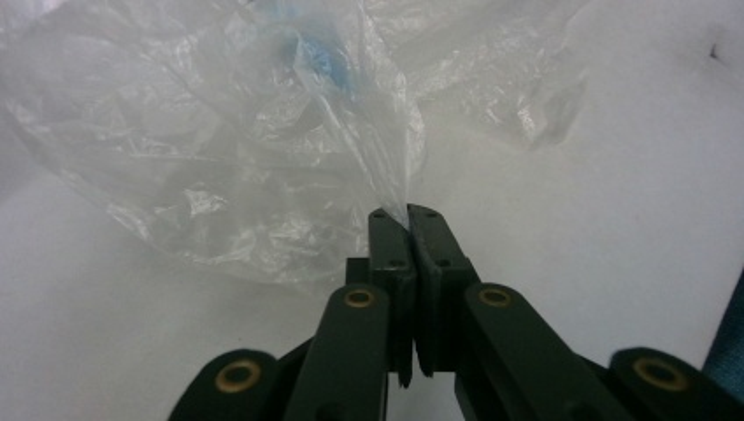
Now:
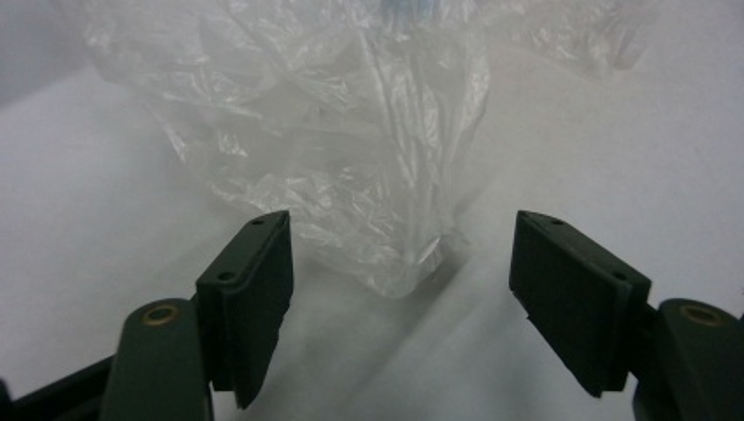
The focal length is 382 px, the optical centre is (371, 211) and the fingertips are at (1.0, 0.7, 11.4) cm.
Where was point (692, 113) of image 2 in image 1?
[629, 175]
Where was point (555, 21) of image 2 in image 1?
[484, 82]
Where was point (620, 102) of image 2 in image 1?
[553, 169]
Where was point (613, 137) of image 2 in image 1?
[550, 211]
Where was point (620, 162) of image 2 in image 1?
[559, 239]
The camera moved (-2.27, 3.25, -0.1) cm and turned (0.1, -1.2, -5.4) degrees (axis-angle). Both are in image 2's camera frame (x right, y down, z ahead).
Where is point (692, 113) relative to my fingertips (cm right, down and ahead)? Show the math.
In image 1: (629, 175)
Lens distortion: small
With the camera's turn undone = (629, 175) rotated by (-0.1, 1.2, 5.4) degrees = (643, 200)
Parallax in y = 200 - 113 = 87 px
Pixels from centre = 200 - 211 = -11 px
Depth = (focal length * move down - pixels from centre * move ahead) / parallax = (382 * 3.25 - (-11) * (-0.1)) / 87 = (1241.5 - 1.1) / 87 = 1240.4 / 87 = 14.3 cm
Right of the camera = (x - centre x) * depth / focal length = (692 - 371) * 14.3 / 382 = 12.0 cm
Down from the camera = (y - centre y) * depth / focal length = (113 - 211) * 14.3 / 382 = -3.7 cm
From the fingertips = (right, down, depth) - fingertips = (12.0, -3.7, 14.3) - (1.0, 0.7, 11.4) = (11.0, -4.4, 2.9) cm
Would closing now pinch that exact spot? no
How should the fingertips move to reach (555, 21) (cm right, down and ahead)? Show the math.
In image 1: (484, 82)
Lens distortion: small
With the camera's turn undone = (484, 82) rotated by (-0.1, 1.2, 5.4) degrees = (504, 94)
Parallax in y = 94 - 21 = 73 px
Pixels from centre = 94 - 211 = -117 px
Depth = (focal length * move down - pixels from centre * move ahead) / parallax = (382 * 3.25 - (-117) * (-0.1)) / 73 = (1241.5 - 11.7) / 73 = 1229.8 / 73 = 16.8 cm
Right of the camera = (x - centre x) * depth / focal length = (555 - 371) * 16.8 / 382 = 8.1 cm
Down from the camera = (y - centre y) * depth / focal length = (21 - 211) * 16.8 / 382 = -8.4 cm
From the fingertips = (right, down, depth) - fingertips = (8.1, -8.4, 16.8) - (1.0, 0.7, 11.4) = (7.1, -9.1, 5.4) cm
Would closing now pinch that exact spot? no
